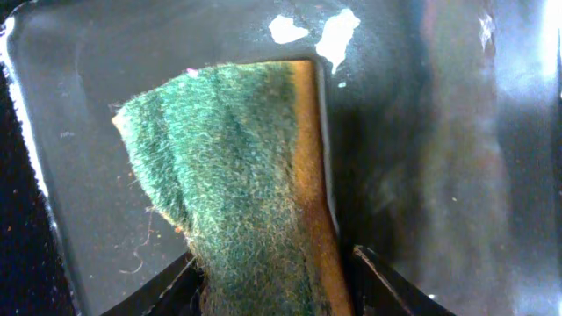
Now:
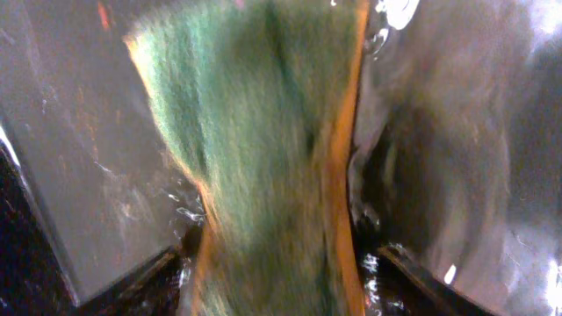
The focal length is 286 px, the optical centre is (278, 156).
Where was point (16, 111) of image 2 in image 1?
[68, 205]
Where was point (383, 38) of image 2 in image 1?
moved
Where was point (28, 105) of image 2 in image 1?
[78, 201]
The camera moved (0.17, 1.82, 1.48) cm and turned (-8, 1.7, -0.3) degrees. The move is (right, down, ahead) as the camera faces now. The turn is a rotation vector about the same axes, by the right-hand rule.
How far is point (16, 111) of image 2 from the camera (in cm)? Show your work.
In image 1: (68, 205)
Lens distortion: small
Without the rotation = (68, 205) rotated by (8, -1.7, 0.3) degrees = (58, 164)
Parallax in y = 164 − 111 = 53 px
Pixels from centre = 164 − 156 = 8 px
Depth = (focal length × move down − pixels from centre × move ahead) / parallax = (286 × 1.82 − 8 × 1.48) / 53 = (520.52 − 11.84) / 53 = 508.68 / 53 = 9.6 cm
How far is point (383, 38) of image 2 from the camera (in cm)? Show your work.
In image 1: it moved, so can't triangulate
Depth ≈ 7.7 cm
